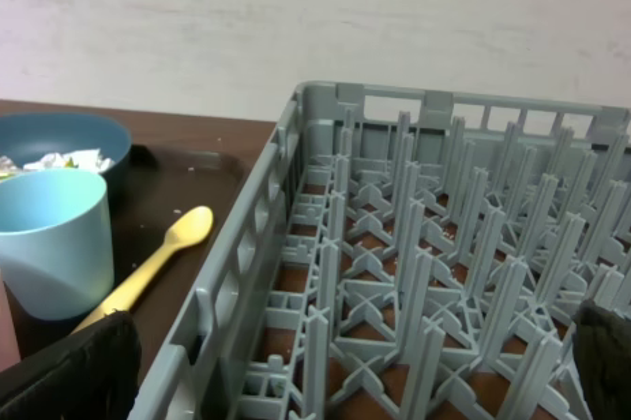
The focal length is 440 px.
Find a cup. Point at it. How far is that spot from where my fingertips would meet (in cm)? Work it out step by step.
Where the fingertips would meet: pixel (346, 348), depth ≈ 9.5 cm
Cup: pixel (66, 231), depth ≈ 26.1 cm
Ahead = object depth - fingertip depth = 26.1 - 9.5 = 16.6 cm
Right of the fingertips ≈ -16.7 cm
Down from the fingertips ≈ -0.8 cm
Total distance = √(ahead² + right² + down²) = √(16.6² + (-16.7)² + (-0.8)²) = 23.6 cm
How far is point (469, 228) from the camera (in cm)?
36.2
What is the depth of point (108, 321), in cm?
8.6
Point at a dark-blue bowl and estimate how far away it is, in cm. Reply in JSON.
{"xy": [26, 135], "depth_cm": 46.6}
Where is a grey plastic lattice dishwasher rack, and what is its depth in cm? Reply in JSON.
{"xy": [462, 224], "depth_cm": 36.4}
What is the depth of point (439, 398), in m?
0.26
